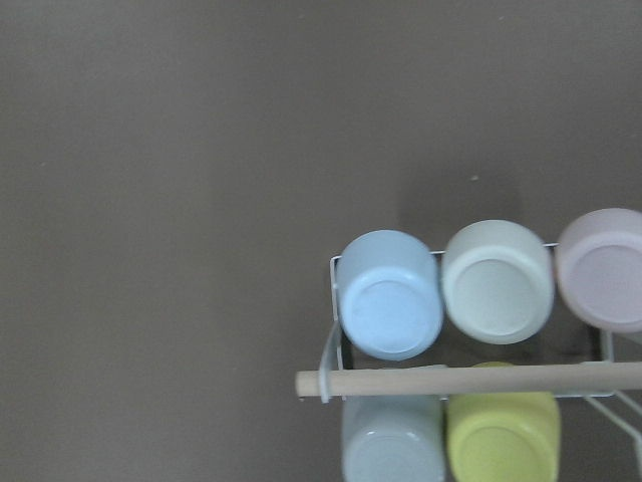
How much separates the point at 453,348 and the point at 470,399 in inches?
5.16

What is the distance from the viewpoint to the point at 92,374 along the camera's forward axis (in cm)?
45.1

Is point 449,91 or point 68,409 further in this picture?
point 68,409

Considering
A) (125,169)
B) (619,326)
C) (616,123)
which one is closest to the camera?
(619,326)

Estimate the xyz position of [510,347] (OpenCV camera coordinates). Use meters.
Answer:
(0.166, 0.092, 0.410)

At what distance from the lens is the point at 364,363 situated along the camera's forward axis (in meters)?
0.422

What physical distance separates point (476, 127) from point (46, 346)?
0.457 meters

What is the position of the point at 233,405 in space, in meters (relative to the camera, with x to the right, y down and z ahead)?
(-0.083, 0.151, 0.437)

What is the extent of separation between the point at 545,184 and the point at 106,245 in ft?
1.337

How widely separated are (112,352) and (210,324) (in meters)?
0.101

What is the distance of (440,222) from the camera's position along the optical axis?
416 millimetres

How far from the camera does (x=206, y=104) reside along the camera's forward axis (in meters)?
0.439

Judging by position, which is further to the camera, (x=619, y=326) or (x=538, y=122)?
(x=538, y=122)

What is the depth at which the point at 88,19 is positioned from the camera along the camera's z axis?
45.1 cm

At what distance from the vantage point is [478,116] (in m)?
0.412

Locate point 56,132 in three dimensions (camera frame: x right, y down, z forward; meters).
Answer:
(-0.258, -0.109, 0.454)

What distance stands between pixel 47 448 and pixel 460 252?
44.3cm

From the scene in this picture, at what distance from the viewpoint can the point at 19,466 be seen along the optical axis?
46.0 cm

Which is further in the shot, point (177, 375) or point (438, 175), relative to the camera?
point (177, 375)

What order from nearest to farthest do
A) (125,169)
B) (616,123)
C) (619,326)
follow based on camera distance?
(619,326) < (616,123) < (125,169)

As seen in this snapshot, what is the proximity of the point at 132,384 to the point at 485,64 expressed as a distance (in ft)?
1.440

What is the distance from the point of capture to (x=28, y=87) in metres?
0.457

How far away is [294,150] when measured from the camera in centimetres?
43.0
